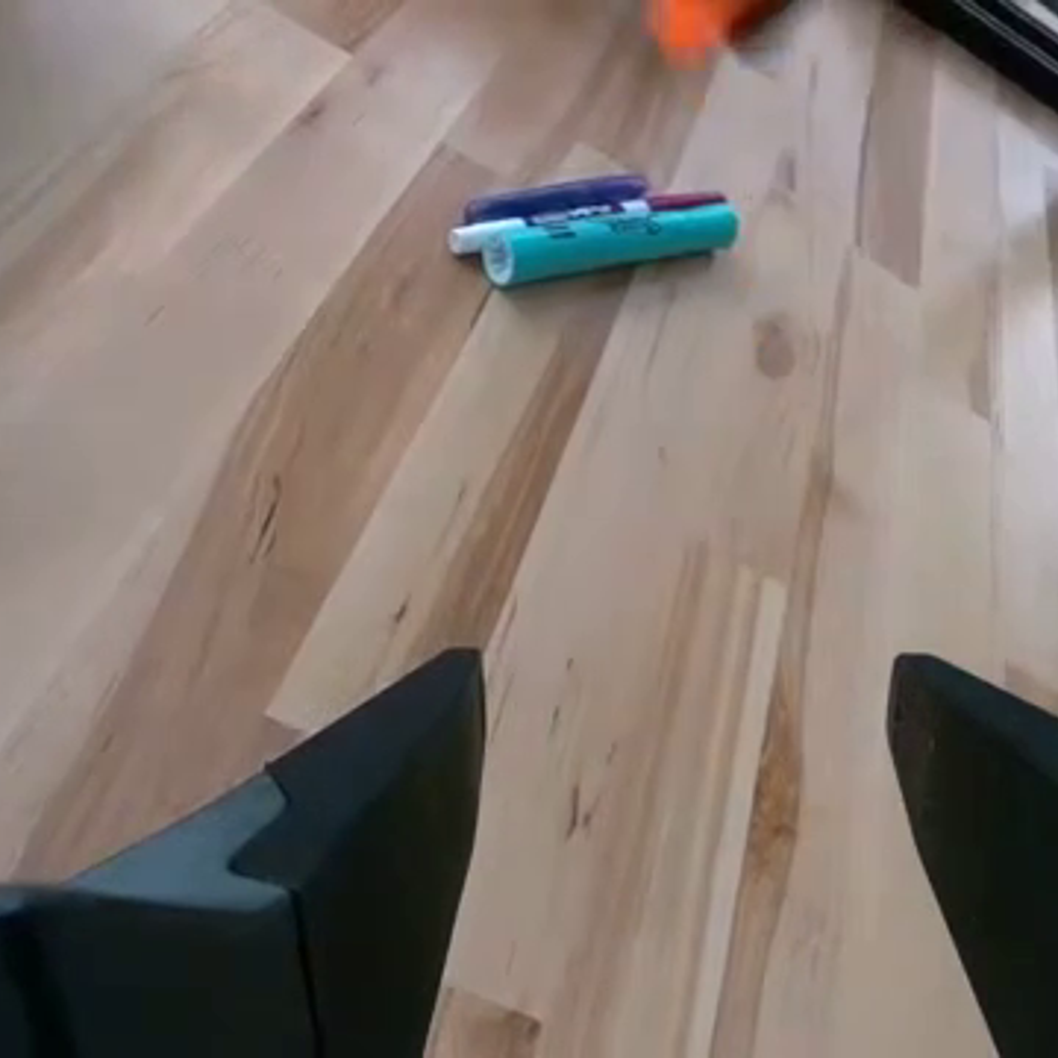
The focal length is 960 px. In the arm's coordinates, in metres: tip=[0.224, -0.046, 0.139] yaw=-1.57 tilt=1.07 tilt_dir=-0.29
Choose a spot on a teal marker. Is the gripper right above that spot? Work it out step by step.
Teal marker: at (568, 248)
Where the gripper would land: (364, 968)
Error right in the image ≈ 0.027 m
Error up in the image ≈ 0.237 m
Image right, in the arm's axes = (cos(yaw), sin(yaw)) = (cos(-1.57), sin(-1.57)) = (0.001, -1.000)
Image up, in the arm's axes = (-sin(yaw), cos(yaw)) = (1.000, 0.001)
Move = error right × image right + error up × image up = 0.027 × (0.001, -1.000) + 0.237 × (1.000, 0.001) = (0.237, -0.027) m
Goal = tip + move = (0.224, -0.046) + (0.237, -0.027) = (0.461, -0.073) m
Length of the move = √(0.237² + (-0.027)²) = 0.239 m
Lined up (within 0.02 m)? 0.239 ≥ 0.02, so no
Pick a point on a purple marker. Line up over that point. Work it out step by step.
Purple marker: at (606, 189)
Where the gripper would land: (364, 968)
Error right in the image ≈ 0.041 m
Error up in the image ≈ 0.283 m
Image right, in the arm's axes = (cos(yaw), sin(yaw)) = (cos(-1.57), sin(-1.57)) = (0.001, -1.000)
Image up, in the arm's axes = (-sin(yaw), cos(yaw)) = (1.000, 0.001)
Move = error right × image right + error up × image up = 0.041 × (0.001, -1.000) + 0.283 × (1.000, 0.001) = (0.283, -0.041) m
Goal = tip + move = (0.224, -0.046) + (0.283, -0.041) = (0.507, -0.087) m
Length of the move = √(0.283² + (-0.041)²) = 0.286 m
Already lined up (within 0.02 m)? 0.286 ≥ 0.02, so no
